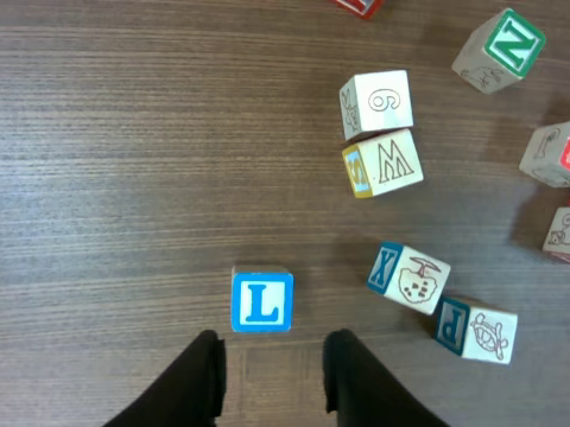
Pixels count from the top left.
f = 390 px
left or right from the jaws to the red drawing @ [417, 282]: right
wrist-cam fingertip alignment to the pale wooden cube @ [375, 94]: right: 5 cm; up: 4 cm
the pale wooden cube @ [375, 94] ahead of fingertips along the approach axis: 14 cm
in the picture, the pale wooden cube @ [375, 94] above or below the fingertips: above
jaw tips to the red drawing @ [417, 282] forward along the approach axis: 10 cm
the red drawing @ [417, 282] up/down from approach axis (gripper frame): down: 5 cm
